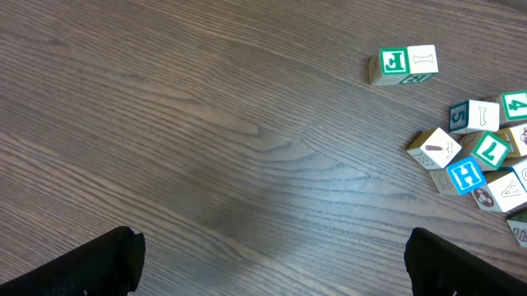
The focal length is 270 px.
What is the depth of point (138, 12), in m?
0.325
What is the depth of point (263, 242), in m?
0.285
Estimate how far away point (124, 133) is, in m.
0.304
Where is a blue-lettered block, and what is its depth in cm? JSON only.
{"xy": [465, 173], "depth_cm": 26.1}
